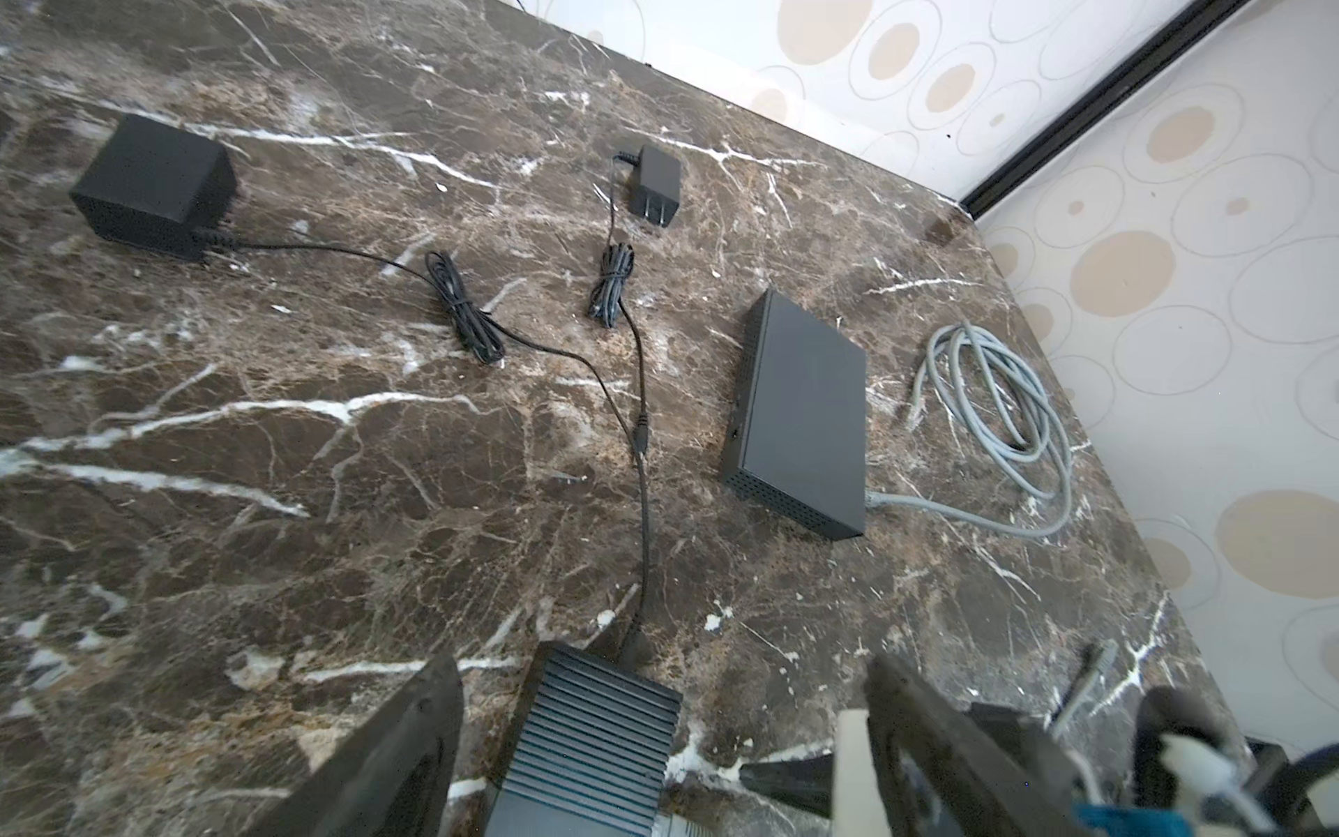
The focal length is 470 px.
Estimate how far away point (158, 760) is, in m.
0.156
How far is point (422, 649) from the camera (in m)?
0.200
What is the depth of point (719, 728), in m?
0.243
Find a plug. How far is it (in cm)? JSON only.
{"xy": [657, 169], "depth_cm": 36.8}
